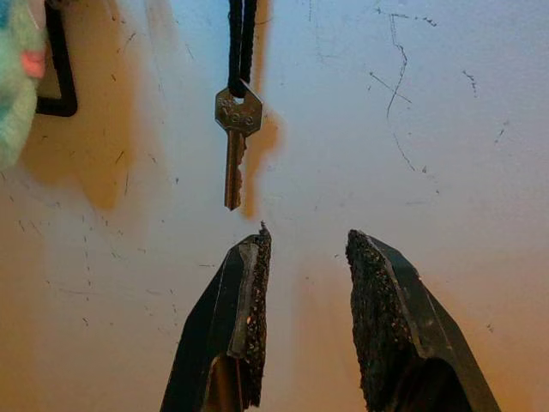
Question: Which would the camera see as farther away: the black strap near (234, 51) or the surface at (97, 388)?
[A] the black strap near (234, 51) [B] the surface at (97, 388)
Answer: [B] the surface at (97, 388)

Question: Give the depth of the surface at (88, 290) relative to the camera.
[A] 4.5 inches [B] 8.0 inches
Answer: [B] 8.0 inches

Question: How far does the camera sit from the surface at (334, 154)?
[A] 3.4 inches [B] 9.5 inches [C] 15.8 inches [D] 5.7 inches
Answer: [D] 5.7 inches

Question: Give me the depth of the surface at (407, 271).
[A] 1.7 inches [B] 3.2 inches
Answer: [B] 3.2 inches

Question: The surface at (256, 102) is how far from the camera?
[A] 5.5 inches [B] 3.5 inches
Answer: [A] 5.5 inches

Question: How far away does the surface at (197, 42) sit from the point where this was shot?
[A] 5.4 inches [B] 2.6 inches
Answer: [A] 5.4 inches

